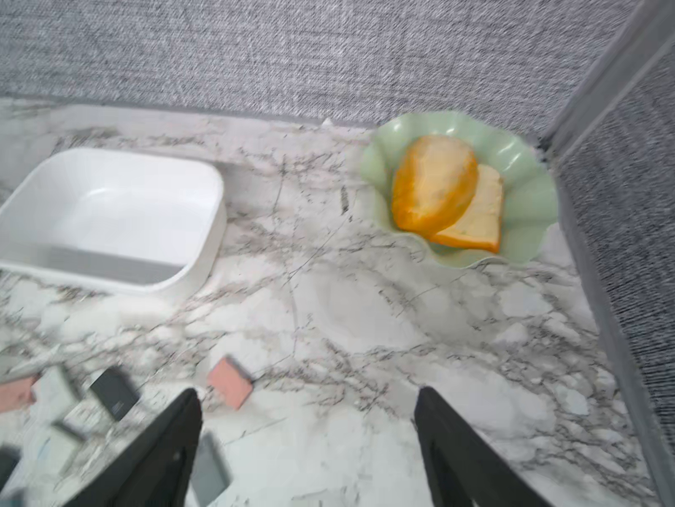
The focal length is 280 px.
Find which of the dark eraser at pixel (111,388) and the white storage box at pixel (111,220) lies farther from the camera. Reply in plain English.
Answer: The white storage box.
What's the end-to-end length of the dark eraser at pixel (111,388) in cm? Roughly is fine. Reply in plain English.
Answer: Maybe 5cm.
